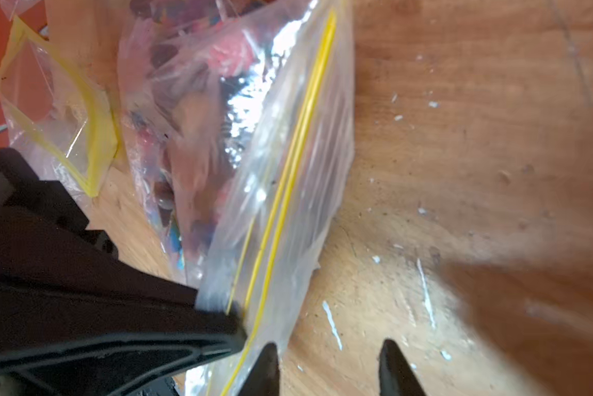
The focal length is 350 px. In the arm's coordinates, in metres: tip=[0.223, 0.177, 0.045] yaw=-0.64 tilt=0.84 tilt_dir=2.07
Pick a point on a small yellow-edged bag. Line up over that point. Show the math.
Small yellow-edged bag: at (59, 112)
Going straight down, the gripper lands at: (403, 309)
Gap right in the image: about -0.345 m
Gap up in the image: about 0.056 m
Image right, in the arm's axes = (cos(yaw), sin(yaw)) = (cos(-0.64), sin(-0.64)) = (0.802, -0.597)
Image up, in the arm's axes = (-sin(yaw), cos(yaw)) = (0.597, 0.802)
Move = gap right * image right + gap up * image up = -0.345 * (0.802, -0.597) + 0.056 * (0.597, 0.802) = (-0.243, 0.251) m
New position = tip + move = (0.223, 0.177) + (-0.243, 0.251) = (-0.020, 0.428) m
Length of the move = sqrt((-0.243)^2 + 0.251^2) = 0.349 m
Already lined up (within 0.02 m)? 0.349 >= 0.02, so no
